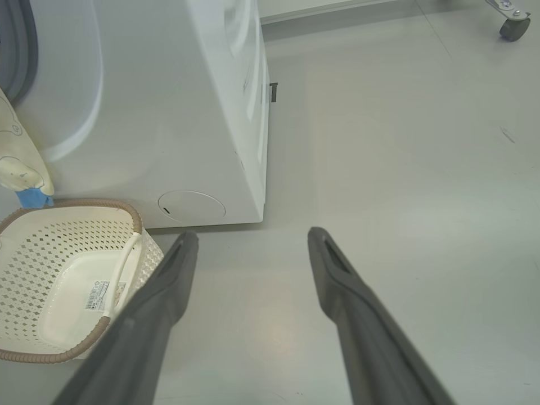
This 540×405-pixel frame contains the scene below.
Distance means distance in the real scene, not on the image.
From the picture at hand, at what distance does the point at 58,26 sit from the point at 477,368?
2.006ft

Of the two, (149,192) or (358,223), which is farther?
(358,223)

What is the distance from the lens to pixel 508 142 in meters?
0.561

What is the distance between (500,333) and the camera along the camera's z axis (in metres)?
0.372

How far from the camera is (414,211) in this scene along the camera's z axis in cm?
50.6

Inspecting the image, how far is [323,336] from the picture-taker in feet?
1.325

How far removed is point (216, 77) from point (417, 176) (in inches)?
17.11

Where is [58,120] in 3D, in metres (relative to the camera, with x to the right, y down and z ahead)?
(-0.264, -0.104, 0.338)

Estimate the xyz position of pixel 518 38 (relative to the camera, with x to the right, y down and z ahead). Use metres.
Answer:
(0.626, -0.413, 0.731)

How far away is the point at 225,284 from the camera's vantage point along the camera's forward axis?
47.4 centimetres

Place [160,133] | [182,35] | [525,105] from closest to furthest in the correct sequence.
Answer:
[182,35], [160,133], [525,105]

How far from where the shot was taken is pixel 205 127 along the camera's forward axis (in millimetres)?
321

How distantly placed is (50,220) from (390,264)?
1.943 feet

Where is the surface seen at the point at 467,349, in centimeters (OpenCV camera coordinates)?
(26.7, 19.8, 36.8)

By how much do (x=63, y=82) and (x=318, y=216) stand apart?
1.387ft

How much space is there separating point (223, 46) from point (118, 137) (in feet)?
0.528

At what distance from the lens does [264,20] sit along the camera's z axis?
871 millimetres

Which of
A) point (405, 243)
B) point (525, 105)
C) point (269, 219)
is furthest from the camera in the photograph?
point (525, 105)

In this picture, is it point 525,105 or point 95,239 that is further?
point 525,105

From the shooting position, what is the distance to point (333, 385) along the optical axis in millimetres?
365

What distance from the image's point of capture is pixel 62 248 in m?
0.518

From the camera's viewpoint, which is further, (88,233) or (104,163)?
(88,233)

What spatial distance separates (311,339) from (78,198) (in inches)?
17.08
